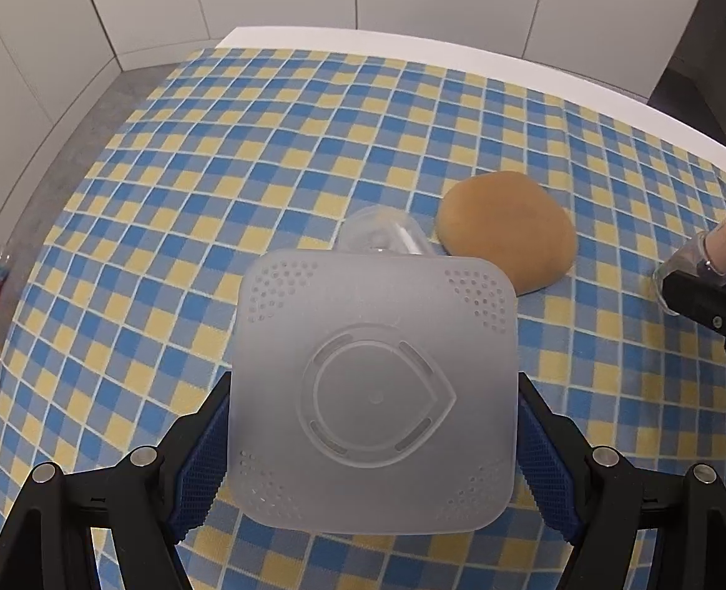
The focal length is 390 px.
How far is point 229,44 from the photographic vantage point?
26.3 centimetres

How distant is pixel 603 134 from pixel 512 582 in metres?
0.270

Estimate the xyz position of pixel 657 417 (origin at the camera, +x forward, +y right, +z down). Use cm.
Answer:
(13.7, 14.0, 6.1)

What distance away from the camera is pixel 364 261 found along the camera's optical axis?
0.103 meters

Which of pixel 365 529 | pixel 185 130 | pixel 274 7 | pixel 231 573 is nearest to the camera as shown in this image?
pixel 365 529

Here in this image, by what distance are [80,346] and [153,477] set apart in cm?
13.5

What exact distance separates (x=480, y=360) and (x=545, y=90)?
0.236m

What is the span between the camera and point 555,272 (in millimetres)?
157

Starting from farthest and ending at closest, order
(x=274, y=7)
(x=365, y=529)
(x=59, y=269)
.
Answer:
(x=274, y=7) → (x=59, y=269) → (x=365, y=529)

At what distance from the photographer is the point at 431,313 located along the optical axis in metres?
0.100

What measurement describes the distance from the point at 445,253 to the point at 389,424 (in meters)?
0.100

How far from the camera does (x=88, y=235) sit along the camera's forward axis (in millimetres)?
183

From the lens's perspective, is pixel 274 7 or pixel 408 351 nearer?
pixel 408 351

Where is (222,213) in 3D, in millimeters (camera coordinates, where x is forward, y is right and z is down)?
(185, -73, -42)

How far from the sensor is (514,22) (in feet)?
2.486

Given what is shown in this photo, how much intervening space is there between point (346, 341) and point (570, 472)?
0.064m

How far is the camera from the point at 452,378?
0.096 meters

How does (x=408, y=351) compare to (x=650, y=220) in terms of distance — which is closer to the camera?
(x=408, y=351)

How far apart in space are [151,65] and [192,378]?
1398mm

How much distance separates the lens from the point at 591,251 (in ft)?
0.570

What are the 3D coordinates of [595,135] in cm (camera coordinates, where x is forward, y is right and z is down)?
(21.1, 15.9, -10.8)

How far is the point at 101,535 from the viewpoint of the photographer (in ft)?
0.388

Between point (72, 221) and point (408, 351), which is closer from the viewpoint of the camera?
point (408, 351)
